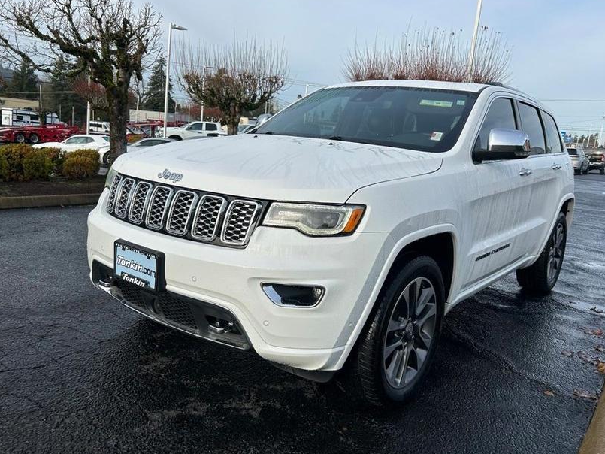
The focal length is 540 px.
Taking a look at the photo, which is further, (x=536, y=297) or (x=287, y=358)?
(x=536, y=297)

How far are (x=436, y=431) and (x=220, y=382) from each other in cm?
126

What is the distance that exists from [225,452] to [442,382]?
1.55m

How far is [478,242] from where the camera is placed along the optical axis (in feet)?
11.7

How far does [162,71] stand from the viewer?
213 feet

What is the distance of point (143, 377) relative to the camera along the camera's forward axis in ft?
10.6

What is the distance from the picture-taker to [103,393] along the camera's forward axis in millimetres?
3018

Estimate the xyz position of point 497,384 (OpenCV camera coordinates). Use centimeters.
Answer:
(128, 103, 350)

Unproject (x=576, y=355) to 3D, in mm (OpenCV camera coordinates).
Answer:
(2095, 987, 4089)

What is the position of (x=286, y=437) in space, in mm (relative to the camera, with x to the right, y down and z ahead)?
(-78, 1051, 2710)

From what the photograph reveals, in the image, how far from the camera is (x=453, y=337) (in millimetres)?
4231

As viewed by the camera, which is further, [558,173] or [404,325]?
[558,173]

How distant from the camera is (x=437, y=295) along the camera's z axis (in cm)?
320

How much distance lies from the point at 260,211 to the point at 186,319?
0.70 meters

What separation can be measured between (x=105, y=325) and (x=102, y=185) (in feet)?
29.2

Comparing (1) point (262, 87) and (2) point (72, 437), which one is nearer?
(2) point (72, 437)

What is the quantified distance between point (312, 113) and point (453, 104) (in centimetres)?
107

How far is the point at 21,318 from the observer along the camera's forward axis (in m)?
4.03

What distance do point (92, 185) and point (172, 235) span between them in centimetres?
1030

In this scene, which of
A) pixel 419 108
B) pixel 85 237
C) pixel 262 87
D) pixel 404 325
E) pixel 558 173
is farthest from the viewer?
pixel 262 87

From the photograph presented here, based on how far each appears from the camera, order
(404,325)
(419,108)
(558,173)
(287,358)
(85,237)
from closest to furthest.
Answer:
(287,358), (404,325), (419,108), (558,173), (85,237)

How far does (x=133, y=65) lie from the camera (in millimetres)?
14236

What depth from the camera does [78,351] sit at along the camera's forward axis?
3.53 metres
